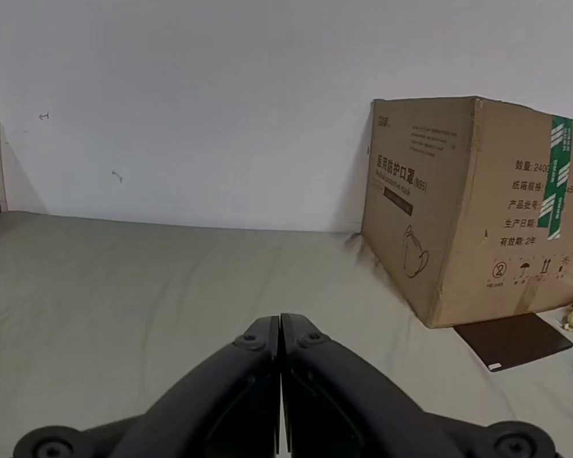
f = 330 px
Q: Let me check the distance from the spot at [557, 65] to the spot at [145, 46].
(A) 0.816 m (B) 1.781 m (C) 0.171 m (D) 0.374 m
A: B
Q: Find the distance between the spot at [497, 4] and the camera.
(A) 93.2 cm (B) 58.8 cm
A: A
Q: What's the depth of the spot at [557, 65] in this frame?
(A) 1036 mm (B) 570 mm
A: A
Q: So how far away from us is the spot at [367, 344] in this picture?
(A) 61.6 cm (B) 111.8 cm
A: A
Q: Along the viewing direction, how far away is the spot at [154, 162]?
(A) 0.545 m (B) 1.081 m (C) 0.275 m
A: B
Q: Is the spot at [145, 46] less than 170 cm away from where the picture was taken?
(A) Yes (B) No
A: A
